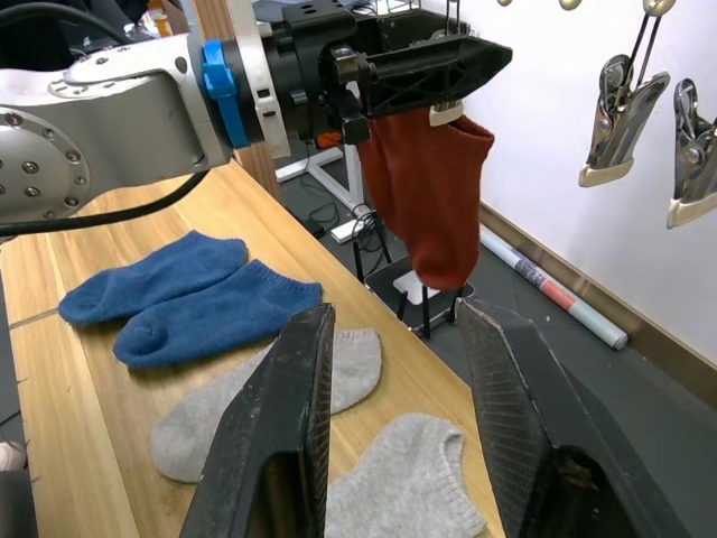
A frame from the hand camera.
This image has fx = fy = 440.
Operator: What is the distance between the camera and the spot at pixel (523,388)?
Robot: 6.5 centimeters from the camera.
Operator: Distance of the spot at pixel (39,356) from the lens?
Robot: About 38.7 centimeters.
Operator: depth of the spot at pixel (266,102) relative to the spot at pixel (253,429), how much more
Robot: The gap is 14.4 centimeters.
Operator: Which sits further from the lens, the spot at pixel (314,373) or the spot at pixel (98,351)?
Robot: Farther: the spot at pixel (98,351)
